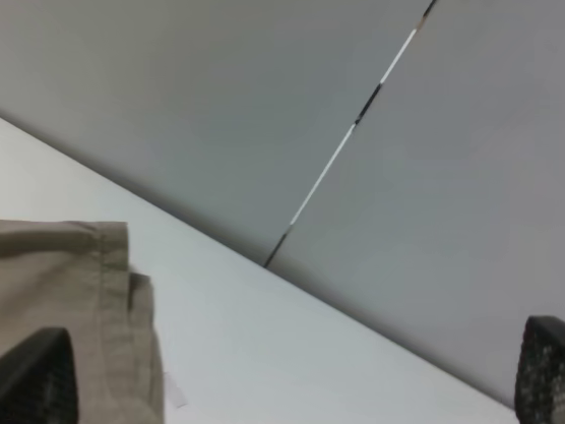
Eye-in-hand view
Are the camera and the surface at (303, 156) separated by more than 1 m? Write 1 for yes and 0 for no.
0

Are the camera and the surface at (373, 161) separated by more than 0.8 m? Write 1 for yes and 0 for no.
0

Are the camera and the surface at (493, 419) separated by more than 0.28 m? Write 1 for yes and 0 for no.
1

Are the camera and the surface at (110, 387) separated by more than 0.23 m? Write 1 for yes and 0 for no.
1

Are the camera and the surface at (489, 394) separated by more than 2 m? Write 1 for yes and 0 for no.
0

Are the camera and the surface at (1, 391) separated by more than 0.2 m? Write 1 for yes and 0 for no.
0

